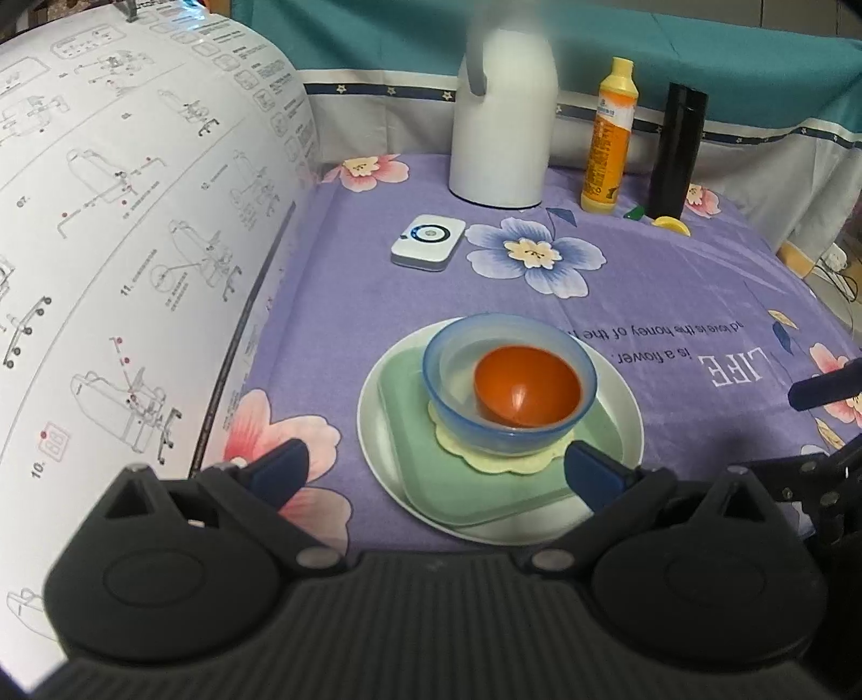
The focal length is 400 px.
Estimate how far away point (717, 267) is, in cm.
45.5
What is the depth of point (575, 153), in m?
0.61
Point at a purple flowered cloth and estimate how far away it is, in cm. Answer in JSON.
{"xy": [707, 327], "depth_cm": 35.4}
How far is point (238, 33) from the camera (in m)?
0.40
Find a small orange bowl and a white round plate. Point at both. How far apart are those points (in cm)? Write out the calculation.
Small orange bowl: at (522, 385), depth ≈ 24.4 cm
White round plate: at (537, 526), depth ≈ 20.3 cm
Difference across the image ≈ 7.7 cm
Depth difference = 24.4 - 20.3 = 4.1 cm
Distance = √(difference across the image² + depth difference²) = √(7.7² + 4.1²) = 8.7 cm
